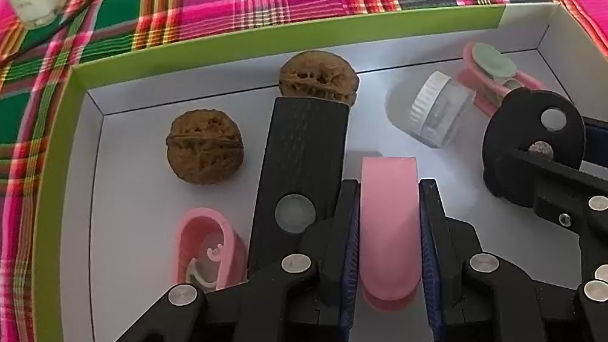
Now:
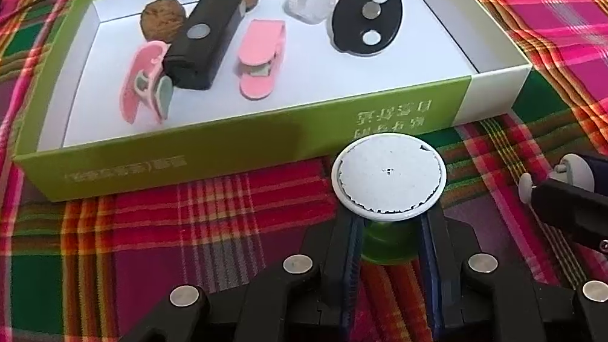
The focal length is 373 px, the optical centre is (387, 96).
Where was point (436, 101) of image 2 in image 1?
out of view
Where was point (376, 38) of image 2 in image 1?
hidden
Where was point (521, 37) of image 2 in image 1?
out of view
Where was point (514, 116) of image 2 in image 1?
out of view
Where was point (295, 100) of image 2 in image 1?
hidden
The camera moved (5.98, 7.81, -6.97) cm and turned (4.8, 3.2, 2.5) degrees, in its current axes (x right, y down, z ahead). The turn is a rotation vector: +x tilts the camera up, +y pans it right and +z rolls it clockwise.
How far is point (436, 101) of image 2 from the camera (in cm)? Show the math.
Match in image 1: out of view, so can't triangulate
Depth ~ 15.8 cm
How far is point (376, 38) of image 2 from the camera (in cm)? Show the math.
Match in image 1: hidden, so can't triangulate
Depth ~ 20.5 cm
